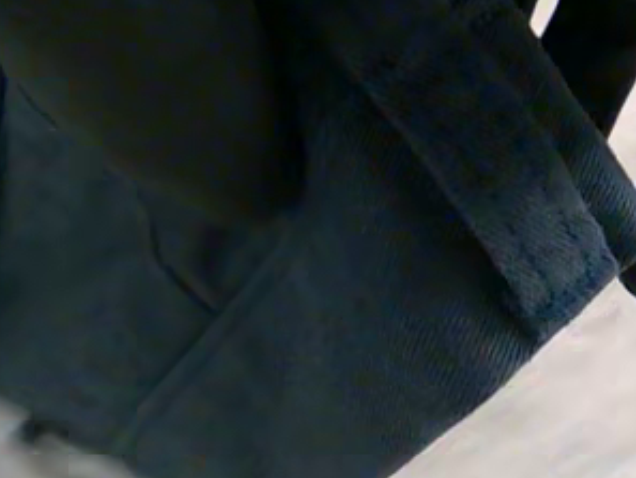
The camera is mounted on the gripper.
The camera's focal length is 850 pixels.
| depth of point x=542, y=419 | 0.546 metres |
| 3D distance between point x=459, y=464 and point x=622, y=320 | 0.152 metres |
| distance camera to point x=622, y=320 | 0.565 metres |
| point x=459, y=464 distance from viewpoint | 0.535 metres |
| distance camera to point x=515, y=382 | 0.549 metres |
| sensor-to-point x=536, y=393 distance | 0.549 metres |
